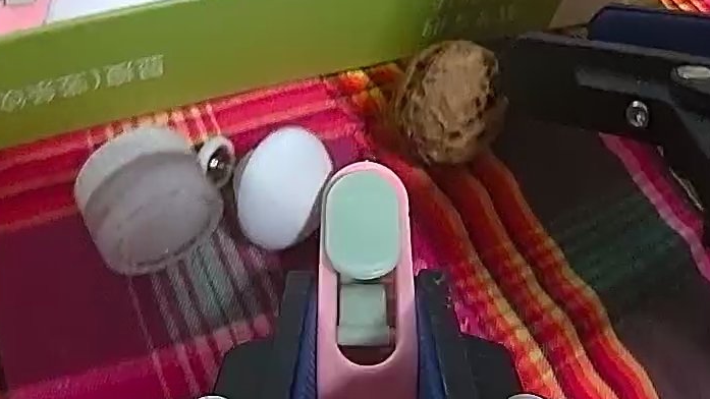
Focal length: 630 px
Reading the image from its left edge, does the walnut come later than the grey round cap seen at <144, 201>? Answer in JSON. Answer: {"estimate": "yes"}
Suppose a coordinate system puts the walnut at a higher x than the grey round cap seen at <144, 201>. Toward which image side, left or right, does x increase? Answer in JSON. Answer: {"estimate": "right"}
